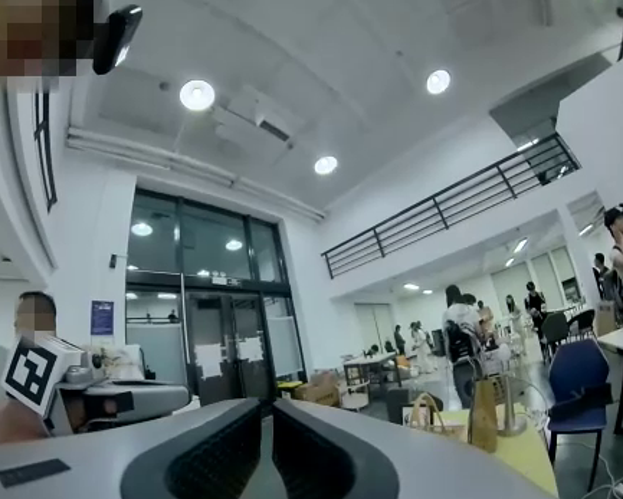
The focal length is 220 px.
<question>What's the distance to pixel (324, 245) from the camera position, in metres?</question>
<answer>about 6.203 m</answer>
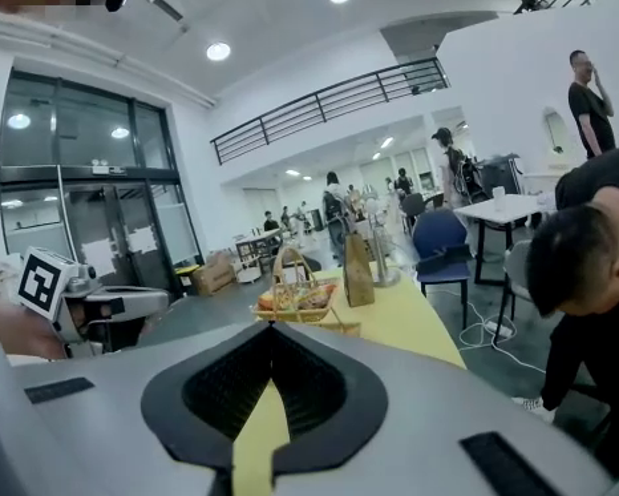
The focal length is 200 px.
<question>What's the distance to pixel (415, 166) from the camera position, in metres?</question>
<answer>about 7.470 m</answer>
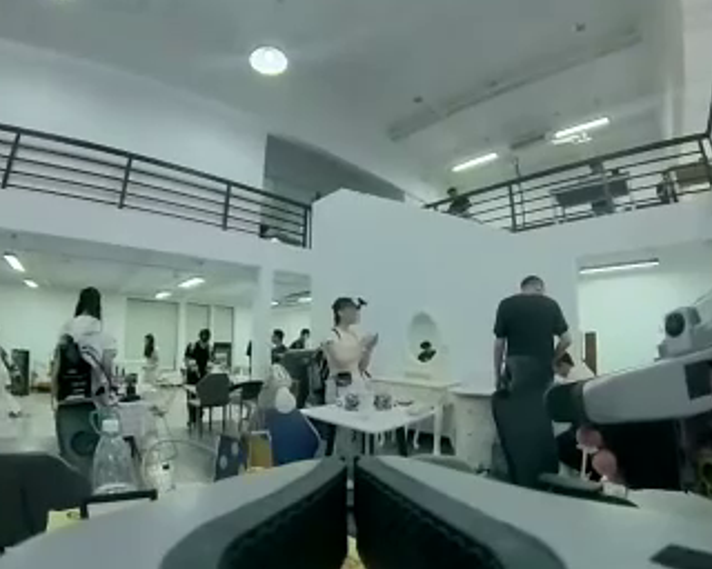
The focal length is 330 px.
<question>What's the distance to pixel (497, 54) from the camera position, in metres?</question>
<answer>about 4.783 m</answer>
